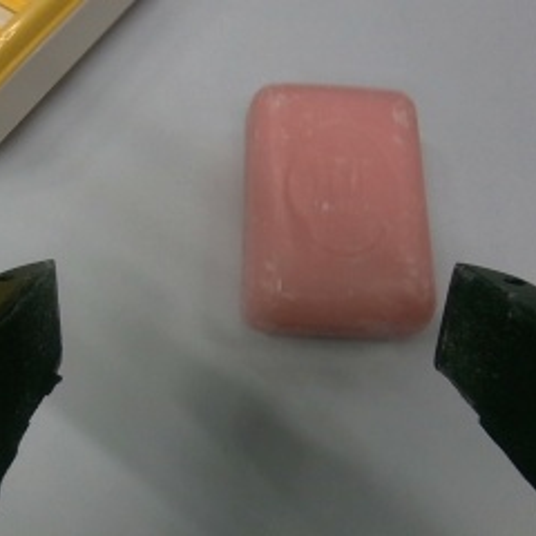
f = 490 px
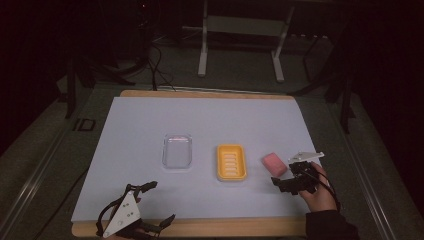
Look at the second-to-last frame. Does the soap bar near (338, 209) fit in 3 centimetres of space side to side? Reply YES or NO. NO
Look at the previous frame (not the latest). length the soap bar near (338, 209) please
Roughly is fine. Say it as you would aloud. eight centimetres
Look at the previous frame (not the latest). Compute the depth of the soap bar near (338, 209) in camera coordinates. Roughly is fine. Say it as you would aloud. fourteen centimetres
